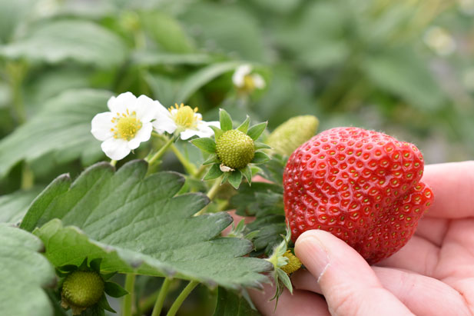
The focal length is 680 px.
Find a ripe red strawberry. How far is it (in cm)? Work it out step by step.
Location: (357, 189)
Endpoints: (285, 172), (426, 207)
Size in pixels = √((426 - 285)² + (207 - 172)²) = 145 px
Actual size ≈ 5.3 cm
Distance from the camera = focal length · actual size / size in pixels = 680 · 5.3 / 145 = 24.9 cm
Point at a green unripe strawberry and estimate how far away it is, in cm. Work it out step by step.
Location: (293, 134)
Endpoints: (271, 147), (316, 118)
Size in pixels = √((316 - 271)² + (147 - 118)²) = 54 px
Actual size ≈ 2.2 cm
Distance from the camera = focal length · actual size / size in pixels = 680 · 2.2 / 54 = 27.7 cm
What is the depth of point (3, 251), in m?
0.217
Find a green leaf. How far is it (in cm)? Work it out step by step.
Location: (143, 227)
Endpoints: (37, 209), (270, 267)
Size in pixels = √((270 - 37)² + (267 - 209)²) = 240 px
Actual size ≈ 8.5 cm
Distance from the camera = focal length · actual size / size in pixels = 680 · 8.5 / 240 = 24.1 cm
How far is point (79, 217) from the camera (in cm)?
24.4
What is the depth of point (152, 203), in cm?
24.8
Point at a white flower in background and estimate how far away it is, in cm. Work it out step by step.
Location: (124, 124)
Endpoints: (102, 149), (149, 98)
Size in pixels = √((149 - 102)² + (149 - 98)²) = 69 px
Actual size ≈ 2.6 cm
Distance from the camera = focal length · actual size / size in pixels = 680 · 2.6 / 69 = 25.6 cm
